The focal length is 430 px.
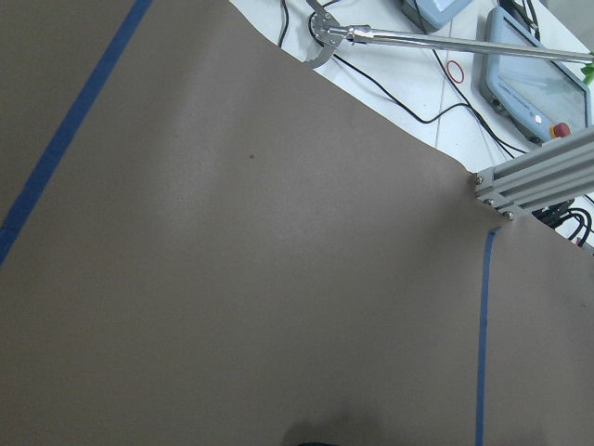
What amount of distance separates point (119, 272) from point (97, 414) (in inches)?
3.22

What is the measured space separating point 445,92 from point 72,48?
0.564 m

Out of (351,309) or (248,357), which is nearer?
(248,357)

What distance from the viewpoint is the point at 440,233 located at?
430 millimetres

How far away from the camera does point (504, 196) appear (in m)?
0.457

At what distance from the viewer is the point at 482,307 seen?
1.409 feet

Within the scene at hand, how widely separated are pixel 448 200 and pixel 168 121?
0.289 meters

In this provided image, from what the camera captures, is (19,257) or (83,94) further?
(83,94)

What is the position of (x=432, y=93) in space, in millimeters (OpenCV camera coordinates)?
(209, -205, 672)

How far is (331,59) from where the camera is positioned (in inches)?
22.71

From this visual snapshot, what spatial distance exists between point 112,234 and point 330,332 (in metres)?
0.173

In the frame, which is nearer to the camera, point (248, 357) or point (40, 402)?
point (40, 402)

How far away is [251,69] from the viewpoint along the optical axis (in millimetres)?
365

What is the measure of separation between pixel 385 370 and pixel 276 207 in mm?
158

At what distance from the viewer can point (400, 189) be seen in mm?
418

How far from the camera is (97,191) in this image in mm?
276

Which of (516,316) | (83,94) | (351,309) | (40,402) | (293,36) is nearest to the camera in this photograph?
(40,402)

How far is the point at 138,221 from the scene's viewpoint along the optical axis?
28.4 cm

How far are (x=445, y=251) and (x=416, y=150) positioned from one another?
10.7 cm

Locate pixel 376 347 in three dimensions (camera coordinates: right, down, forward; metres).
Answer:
(0.064, 0.098, 0.350)

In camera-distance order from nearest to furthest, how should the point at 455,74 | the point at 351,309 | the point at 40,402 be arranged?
the point at 40,402 < the point at 351,309 < the point at 455,74

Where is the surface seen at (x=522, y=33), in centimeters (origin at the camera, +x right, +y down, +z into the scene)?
(42.8, -36.3, 81.6)

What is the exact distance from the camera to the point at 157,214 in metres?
0.292
